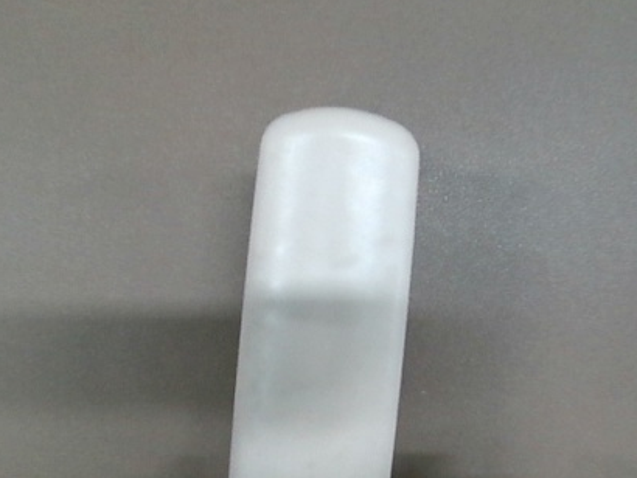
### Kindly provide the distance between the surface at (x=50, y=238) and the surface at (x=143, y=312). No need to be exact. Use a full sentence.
Measured point to point, the surface at (x=50, y=238) and the surface at (x=143, y=312) are 4 cm apart.

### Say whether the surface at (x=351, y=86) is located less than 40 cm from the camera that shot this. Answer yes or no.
Yes

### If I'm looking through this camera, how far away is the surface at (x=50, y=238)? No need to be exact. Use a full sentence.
In camera coordinates, the surface at (x=50, y=238) has a depth of 20 cm.

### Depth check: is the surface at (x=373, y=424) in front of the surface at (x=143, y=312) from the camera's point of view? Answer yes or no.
Yes

